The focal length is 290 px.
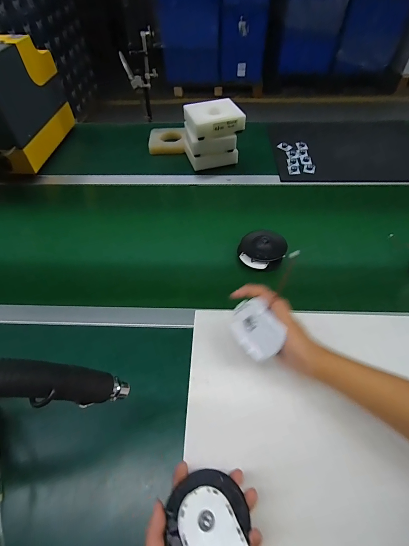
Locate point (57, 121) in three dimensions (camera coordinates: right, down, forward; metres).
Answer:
(-0.471, -0.482, 0.911)

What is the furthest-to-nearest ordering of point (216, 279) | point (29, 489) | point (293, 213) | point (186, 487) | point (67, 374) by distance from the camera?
point (216, 279) > point (293, 213) > point (29, 489) > point (186, 487) > point (67, 374)

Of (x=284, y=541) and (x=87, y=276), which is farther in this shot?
(x=87, y=276)

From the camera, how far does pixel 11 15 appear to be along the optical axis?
5.637 feet

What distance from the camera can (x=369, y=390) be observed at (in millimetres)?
353

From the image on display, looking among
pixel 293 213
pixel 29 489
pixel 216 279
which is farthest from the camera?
pixel 216 279

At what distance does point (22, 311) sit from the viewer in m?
0.561

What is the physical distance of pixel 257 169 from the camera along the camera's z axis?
85.8cm

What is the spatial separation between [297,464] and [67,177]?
892mm

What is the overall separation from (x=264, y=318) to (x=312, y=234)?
0.530m

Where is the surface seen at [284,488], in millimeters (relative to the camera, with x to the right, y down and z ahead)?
(123, 330, 437)

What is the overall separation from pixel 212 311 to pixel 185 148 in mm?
566

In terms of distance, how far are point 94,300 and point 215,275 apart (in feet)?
1.932

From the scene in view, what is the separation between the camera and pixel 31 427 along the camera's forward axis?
0.441 m

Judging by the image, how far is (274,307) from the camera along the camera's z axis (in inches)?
15.33

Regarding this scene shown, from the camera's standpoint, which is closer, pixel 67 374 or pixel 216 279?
pixel 67 374

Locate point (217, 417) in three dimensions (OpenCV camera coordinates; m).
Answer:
(0.022, 0.237, 0.469)

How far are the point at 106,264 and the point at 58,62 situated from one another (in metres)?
1.794

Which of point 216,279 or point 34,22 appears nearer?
point 216,279

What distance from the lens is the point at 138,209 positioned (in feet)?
3.757

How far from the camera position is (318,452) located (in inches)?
17.53

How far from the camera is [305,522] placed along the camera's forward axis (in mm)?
414

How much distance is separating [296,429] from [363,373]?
17.2 centimetres
